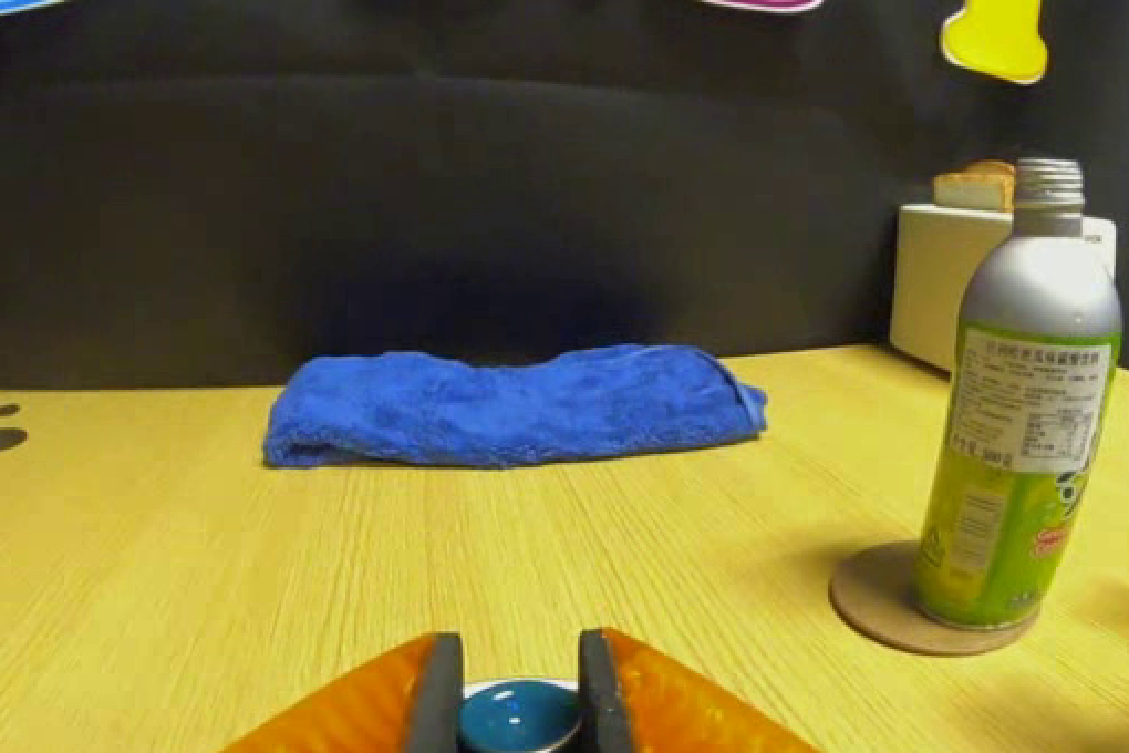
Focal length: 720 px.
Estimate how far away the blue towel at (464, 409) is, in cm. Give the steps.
Physical size ≈ 33.4 cm
Opposite edges: (272, 415), (763, 400)
Apparent size = √((763 - 272)² + (415 - 400)²) = 491 px
Depth = focal length · physical size / apparent size = 720 · 33.4 / 491 = 49.0 cm
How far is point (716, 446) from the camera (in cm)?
45.6
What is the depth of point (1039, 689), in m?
0.174
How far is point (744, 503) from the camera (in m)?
0.370
